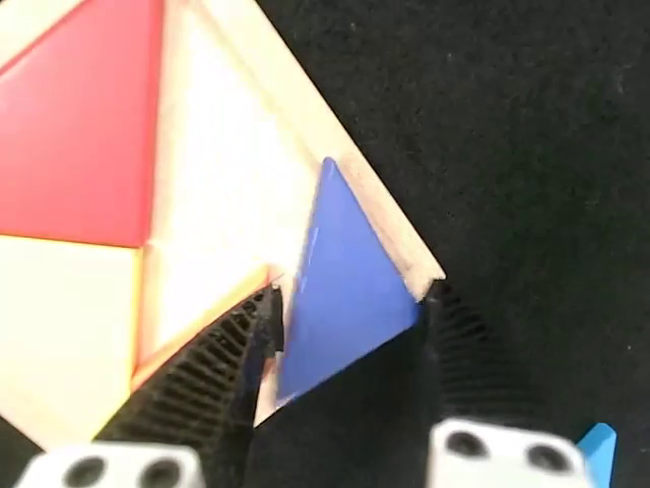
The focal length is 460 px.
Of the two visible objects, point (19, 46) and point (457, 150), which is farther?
point (457, 150)

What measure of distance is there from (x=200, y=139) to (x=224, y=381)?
6.4 centimetres

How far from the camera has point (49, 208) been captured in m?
0.118

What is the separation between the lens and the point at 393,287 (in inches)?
5.00

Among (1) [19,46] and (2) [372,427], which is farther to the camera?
(2) [372,427]

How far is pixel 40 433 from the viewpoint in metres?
0.136

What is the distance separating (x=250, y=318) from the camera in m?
0.112

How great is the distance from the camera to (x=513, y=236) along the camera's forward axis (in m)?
0.149

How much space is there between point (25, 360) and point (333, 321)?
86 mm

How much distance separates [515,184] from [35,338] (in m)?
0.147

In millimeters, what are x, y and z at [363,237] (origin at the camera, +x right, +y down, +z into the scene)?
(12, 0, 123)

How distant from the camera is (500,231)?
14.8 centimetres

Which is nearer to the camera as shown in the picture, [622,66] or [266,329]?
[266,329]

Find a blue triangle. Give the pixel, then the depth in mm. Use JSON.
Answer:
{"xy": [345, 276], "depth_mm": 125}

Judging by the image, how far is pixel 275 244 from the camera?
5.28 inches

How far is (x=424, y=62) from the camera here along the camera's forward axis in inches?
5.12

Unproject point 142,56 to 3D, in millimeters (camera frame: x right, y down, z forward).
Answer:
(-43, -44, 113)

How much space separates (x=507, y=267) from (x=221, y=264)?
92 millimetres
